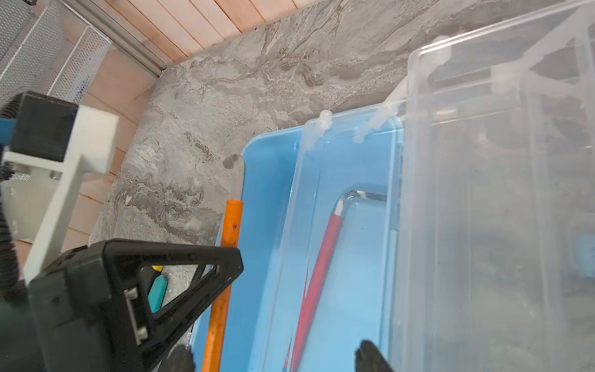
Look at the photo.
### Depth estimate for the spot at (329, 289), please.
Somewhere near 28.3 centimeters.

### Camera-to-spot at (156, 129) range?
It's 62.2 centimeters away.

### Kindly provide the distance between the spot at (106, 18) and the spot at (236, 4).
Around 31.5 centimeters, point to point.

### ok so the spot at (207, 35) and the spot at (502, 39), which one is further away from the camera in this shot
the spot at (207, 35)

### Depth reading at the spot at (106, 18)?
The spot at (106, 18) sits about 64.7 centimeters away.

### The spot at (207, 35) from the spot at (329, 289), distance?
It comes to 56.1 centimeters.

